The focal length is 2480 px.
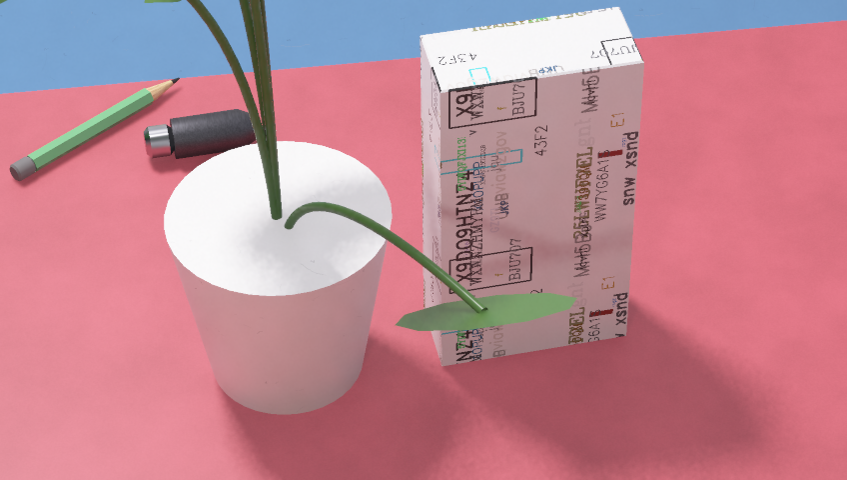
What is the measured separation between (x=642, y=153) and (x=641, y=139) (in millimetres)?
11

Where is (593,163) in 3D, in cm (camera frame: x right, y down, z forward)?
(7.3, -3.3, 106.2)

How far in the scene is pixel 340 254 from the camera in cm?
105.4

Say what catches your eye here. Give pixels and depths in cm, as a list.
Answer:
- plug [200,134]: 122.2 cm
- pencil [88,131]: 123.9 cm

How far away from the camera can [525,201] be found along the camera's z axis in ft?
3.50

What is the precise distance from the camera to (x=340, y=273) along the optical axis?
1.04 metres

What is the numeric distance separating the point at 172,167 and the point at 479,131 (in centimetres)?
24.5

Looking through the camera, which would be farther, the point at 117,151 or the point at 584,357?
the point at 117,151

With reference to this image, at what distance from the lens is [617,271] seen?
43.71 inches

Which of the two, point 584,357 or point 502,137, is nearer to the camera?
point 502,137

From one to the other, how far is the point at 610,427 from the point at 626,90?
0.16 meters

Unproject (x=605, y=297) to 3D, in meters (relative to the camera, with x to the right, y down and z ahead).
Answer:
(0.082, 0.026, 1.120)

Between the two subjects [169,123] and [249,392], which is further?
[169,123]

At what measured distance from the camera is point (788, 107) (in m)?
1.26

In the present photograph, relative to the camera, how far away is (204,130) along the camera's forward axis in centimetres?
122.2

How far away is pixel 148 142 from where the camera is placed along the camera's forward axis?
1221 millimetres

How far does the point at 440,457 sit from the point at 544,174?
13.4cm

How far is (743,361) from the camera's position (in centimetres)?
112.9
